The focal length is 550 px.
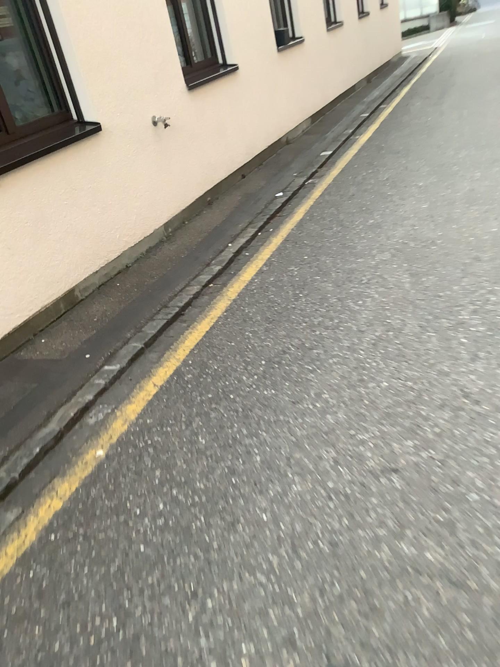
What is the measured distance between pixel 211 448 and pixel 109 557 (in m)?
0.55

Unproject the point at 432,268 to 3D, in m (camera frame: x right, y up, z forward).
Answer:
(1.03, 0.33, 3.11)

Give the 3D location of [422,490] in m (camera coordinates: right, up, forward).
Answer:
(0.54, -0.51, 1.72)

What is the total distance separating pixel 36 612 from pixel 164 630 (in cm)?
42

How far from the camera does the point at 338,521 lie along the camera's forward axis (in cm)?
169

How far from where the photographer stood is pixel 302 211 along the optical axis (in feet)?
15.0

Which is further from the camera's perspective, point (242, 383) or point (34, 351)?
point (34, 351)

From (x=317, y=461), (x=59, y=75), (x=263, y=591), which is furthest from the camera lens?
(x=59, y=75)

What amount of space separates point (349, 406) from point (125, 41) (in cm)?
329

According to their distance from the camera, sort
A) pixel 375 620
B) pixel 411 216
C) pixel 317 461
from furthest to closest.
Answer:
pixel 411 216 → pixel 317 461 → pixel 375 620

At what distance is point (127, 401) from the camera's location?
2553 mm

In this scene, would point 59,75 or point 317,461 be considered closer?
point 317,461

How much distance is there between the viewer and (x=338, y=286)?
318cm

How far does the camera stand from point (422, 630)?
4.38ft

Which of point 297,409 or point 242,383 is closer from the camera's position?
point 297,409

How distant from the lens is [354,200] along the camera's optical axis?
4.52 metres

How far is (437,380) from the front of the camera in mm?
2197

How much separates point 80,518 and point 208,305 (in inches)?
64.3

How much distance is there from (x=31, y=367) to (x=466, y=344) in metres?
2.16

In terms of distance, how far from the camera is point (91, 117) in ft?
12.2

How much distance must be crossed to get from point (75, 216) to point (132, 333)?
981mm

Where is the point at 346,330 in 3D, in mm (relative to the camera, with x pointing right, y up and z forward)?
(477, -23, 2705)

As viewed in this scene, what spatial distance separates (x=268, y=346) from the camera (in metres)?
2.74
